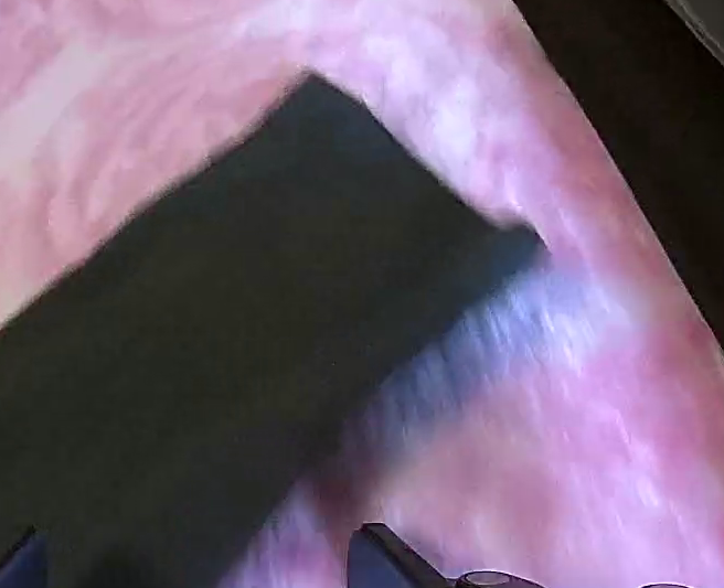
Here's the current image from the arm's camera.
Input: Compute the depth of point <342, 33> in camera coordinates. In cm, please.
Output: roughly 22.3 cm
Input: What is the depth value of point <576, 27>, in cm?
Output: roughly 17.9 cm
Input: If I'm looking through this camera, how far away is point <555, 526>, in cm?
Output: roughly 12.9 cm
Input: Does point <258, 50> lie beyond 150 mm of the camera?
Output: yes
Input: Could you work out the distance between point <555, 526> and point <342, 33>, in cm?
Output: roughly 14.8 cm
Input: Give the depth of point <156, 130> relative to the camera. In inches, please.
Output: roughly 9.0 in
